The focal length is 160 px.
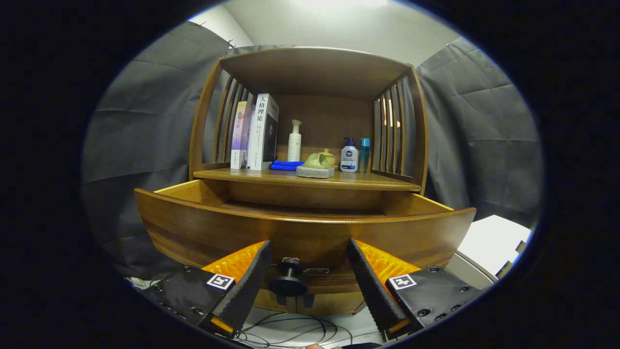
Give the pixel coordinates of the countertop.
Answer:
[368, 181]

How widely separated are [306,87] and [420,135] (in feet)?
1.507

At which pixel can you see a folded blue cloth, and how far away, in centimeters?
(286, 164), 47.8 centimeters

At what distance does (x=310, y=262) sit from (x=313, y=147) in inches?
21.22

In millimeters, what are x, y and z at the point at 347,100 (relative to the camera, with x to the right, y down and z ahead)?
(143, -398, 594)

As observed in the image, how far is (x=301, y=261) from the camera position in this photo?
146 mm

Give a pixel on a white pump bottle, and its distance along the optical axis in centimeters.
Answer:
(294, 141), 51.8 centimeters

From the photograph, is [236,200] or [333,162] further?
[333,162]

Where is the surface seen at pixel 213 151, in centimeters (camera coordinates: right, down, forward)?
(-29.3, -9.8, 39.3)

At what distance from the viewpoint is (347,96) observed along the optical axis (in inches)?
22.58

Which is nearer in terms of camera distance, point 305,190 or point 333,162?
point 305,190

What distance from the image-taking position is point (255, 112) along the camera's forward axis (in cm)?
40.2

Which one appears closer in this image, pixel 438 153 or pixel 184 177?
pixel 184 177

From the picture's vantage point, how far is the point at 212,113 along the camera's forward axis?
0.750 metres

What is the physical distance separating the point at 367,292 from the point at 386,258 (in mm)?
36

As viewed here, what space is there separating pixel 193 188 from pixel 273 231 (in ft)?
0.884

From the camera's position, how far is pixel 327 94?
57.9cm

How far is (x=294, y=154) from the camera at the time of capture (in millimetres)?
524

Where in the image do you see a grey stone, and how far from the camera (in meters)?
(315, 172), 0.335 meters

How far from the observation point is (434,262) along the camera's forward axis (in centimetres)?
15.7

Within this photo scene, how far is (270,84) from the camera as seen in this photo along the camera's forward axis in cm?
47.7

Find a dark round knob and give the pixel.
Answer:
(288,280)
